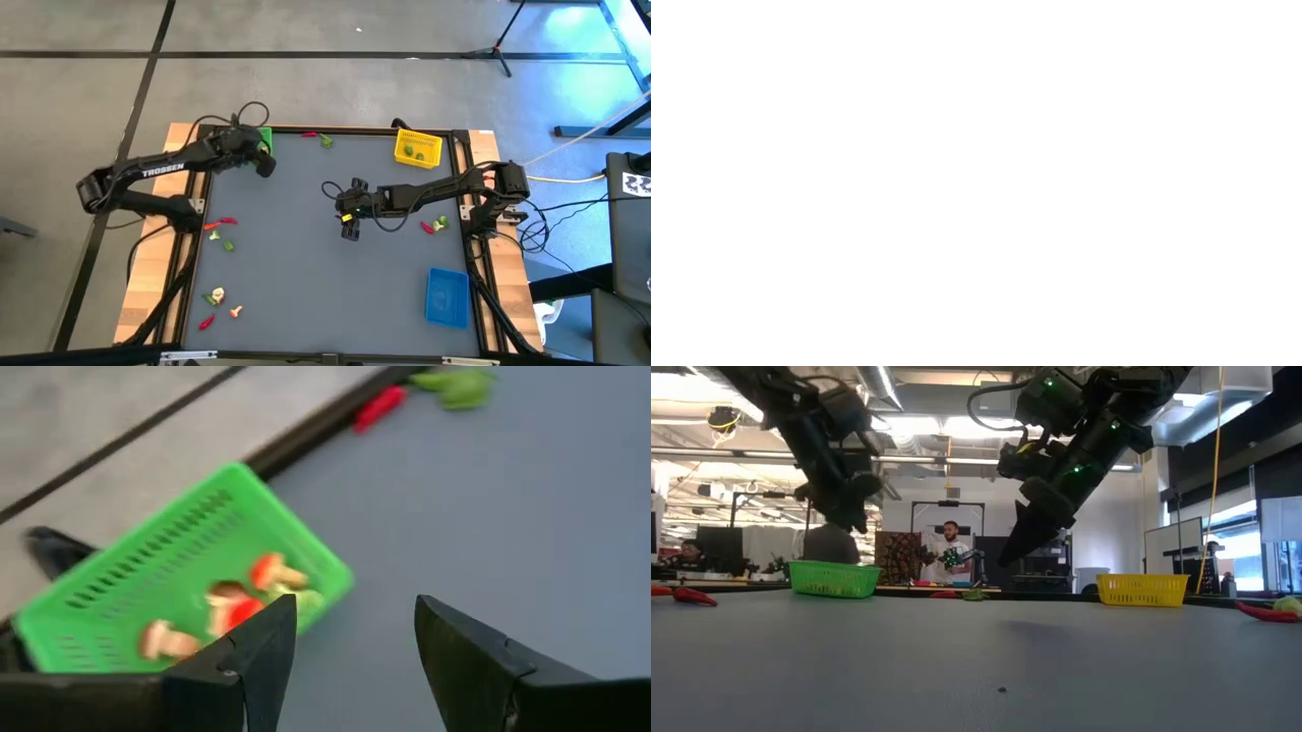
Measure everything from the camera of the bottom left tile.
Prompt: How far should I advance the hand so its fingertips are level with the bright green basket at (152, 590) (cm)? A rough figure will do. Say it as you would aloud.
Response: Eleven centimetres.

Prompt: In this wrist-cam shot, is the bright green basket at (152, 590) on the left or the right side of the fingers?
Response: Left.

